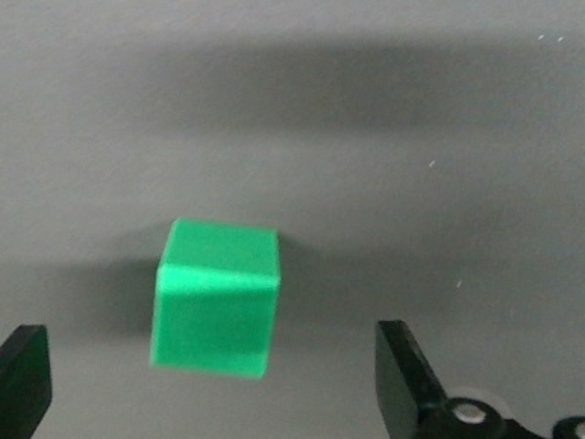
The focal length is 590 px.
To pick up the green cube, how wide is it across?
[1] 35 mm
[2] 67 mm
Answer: [1]
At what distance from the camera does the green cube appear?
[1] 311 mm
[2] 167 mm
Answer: [2]
